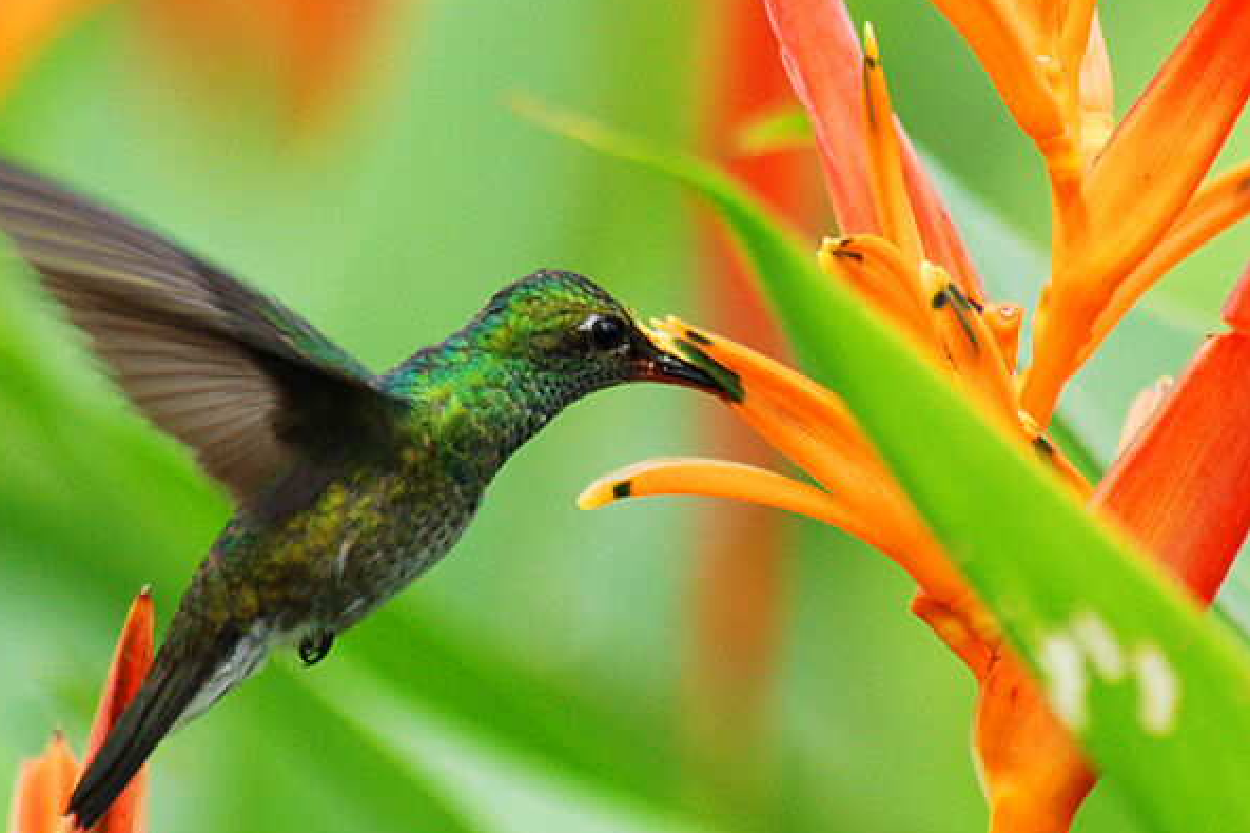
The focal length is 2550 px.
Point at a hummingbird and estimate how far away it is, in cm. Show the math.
Pixel: (302, 435)
Edges: (119, 384), (732, 397)
Span in pixels = √((732 - 119)² + (397 - 384)²) = 613 px
Actual span ≈ 7.4 cm
Depth = focal length · actual span / span in pixels = 2550 · 7.4 / 613 = 30.8 cm
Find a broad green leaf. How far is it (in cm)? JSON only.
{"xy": [1095, 597], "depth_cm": 24.3}
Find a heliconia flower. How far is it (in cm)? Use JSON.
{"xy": [1095, 245], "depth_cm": 27.4}
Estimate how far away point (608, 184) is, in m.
0.427
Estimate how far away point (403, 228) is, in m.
0.422
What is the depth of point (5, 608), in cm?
43.5
